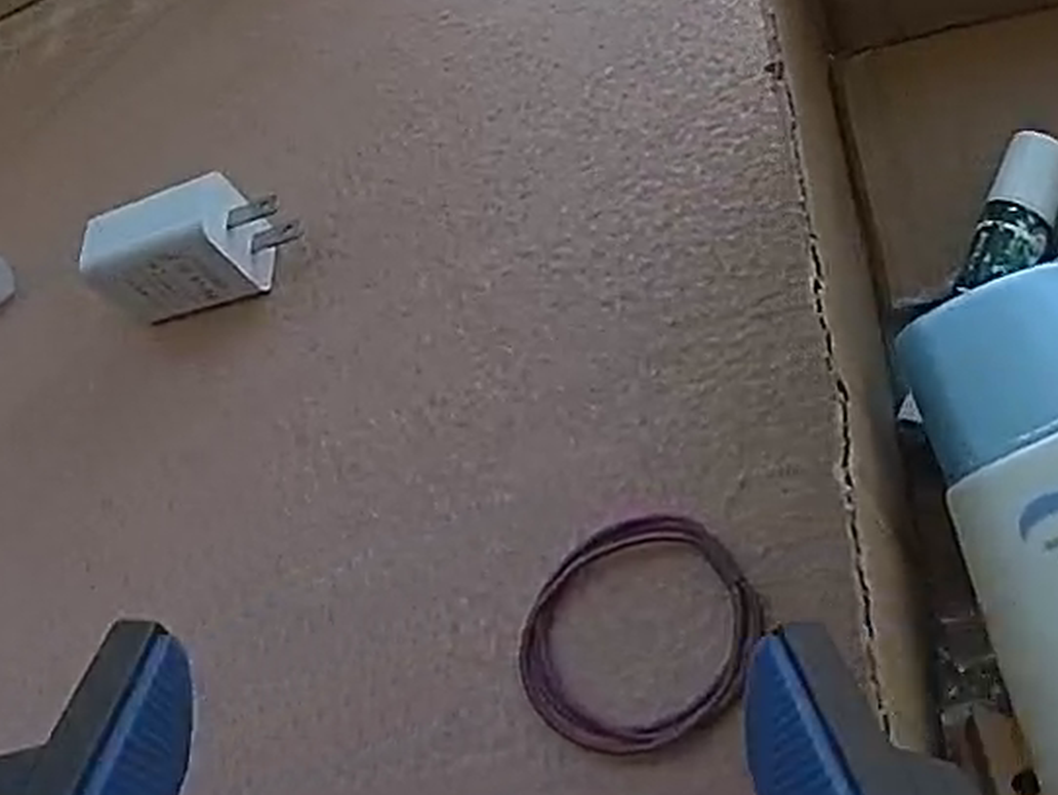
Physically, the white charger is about 0.06 m in length.
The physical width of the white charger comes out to 0.04 m.
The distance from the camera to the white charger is 0.33 m.
